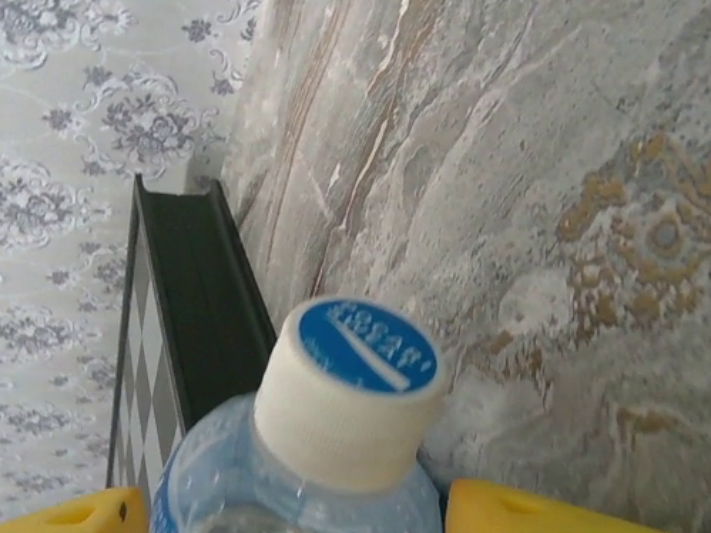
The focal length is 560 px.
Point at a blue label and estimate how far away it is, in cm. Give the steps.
Pixel: (361, 342)
Endpoints: (304, 315), (432, 378)
Size in pixels = √((432 − 304)² + (378 − 315)²) = 143 px
Actual size ≈ 2.4 cm
Distance = focal length × actual size / size in pixels = 560 × 2.4 / 143 = 9.4 cm
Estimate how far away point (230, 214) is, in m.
0.28
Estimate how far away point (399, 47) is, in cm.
14.1
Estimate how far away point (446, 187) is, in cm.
12.5
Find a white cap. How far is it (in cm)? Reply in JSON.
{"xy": [351, 392], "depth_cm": 8.4}
